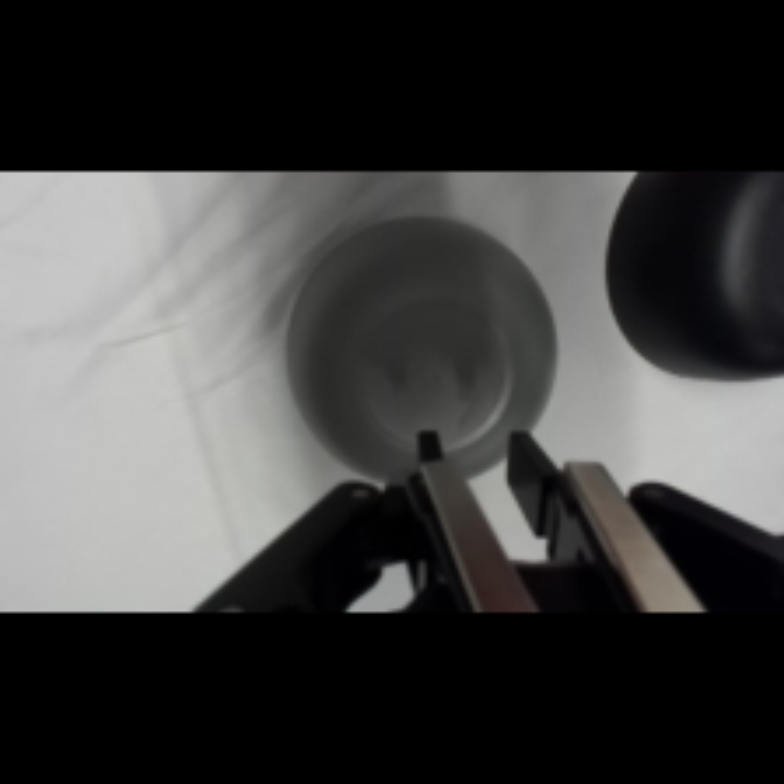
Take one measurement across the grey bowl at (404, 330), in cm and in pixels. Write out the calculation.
Real size ≈ 15.7 cm
Edges: (288, 353), (553, 342)
Size in the image = √((553 - 288)² + (353 - 342)²) = 265 px
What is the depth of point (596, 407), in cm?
30.7
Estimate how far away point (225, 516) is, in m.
0.304
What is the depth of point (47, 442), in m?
0.280
